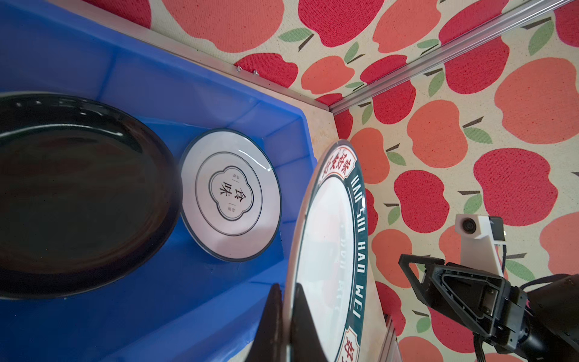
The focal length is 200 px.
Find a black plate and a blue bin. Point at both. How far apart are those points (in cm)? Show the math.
Black plate: at (91, 192), depth ≈ 17.2 cm
Blue bin: at (184, 308), depth ≈ 22.2 cm
Offset in the image plane ≈ 13.4 cm
Depth offset = 22.2 − 17.2 = 5.0 cm
Straight-line distance = √(offset in the image plane² + depth offset²) = √(13.4² + 5.0²) = 14.3 cm
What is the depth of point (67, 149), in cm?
16.7
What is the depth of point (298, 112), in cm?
32.5
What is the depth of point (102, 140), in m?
0.19
